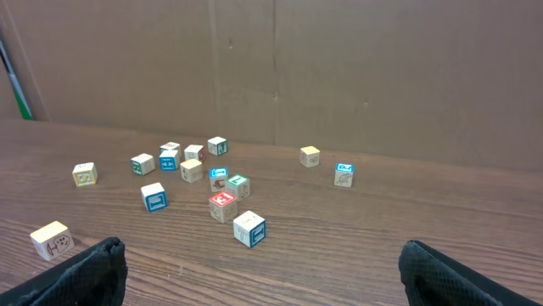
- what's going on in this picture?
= a bunch of small pale cubes with colored markings are scattered on a brown wood-grain surface in front of a plain brown backdrop, with two dark gripper tips poking in at the bottom.
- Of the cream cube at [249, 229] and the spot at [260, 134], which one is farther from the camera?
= spot at [260, 134]
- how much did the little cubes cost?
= can't tell from the photo
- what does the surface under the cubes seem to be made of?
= looks like wood or a wood-effect laminate
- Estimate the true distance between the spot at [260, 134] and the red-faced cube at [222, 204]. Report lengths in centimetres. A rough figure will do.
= 30
